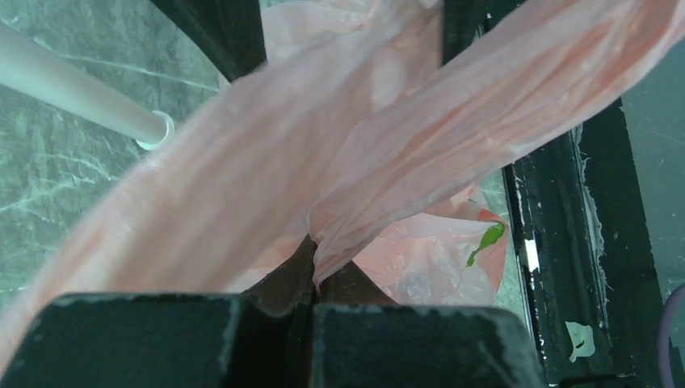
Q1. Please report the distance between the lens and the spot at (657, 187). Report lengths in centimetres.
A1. About 33.1 centimetres.

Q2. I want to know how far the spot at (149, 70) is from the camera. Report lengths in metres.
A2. Roughly 0.334 metres.

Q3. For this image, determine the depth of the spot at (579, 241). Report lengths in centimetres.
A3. It's 32.6 centimetres away.

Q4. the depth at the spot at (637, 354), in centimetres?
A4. Depth: 31.7 centimetres.

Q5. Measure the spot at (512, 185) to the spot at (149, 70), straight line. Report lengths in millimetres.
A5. Just about 367 millimetres.

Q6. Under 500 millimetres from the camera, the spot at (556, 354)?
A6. yes

